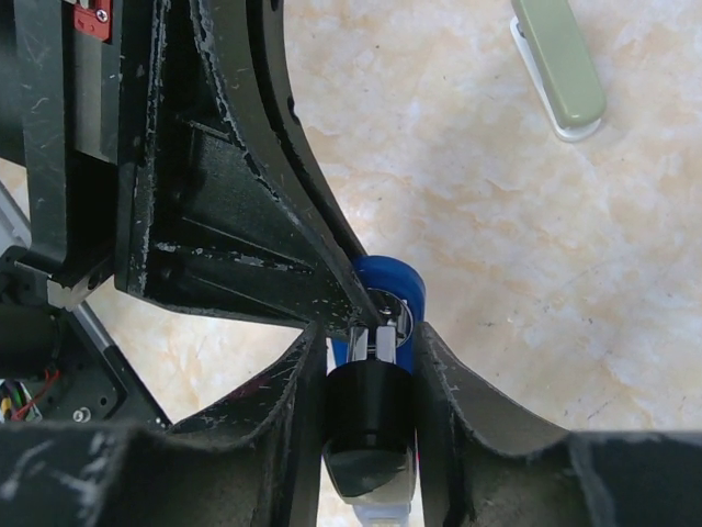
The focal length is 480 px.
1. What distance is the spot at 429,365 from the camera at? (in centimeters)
10.4 centimeters
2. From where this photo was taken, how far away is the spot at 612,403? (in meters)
0.282 meters
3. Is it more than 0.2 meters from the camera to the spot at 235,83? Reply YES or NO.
NO
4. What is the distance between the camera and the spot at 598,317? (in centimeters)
29.3 centimeters
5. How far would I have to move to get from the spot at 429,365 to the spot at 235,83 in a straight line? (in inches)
3.2 inches
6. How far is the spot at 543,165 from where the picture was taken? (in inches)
12.6 inches
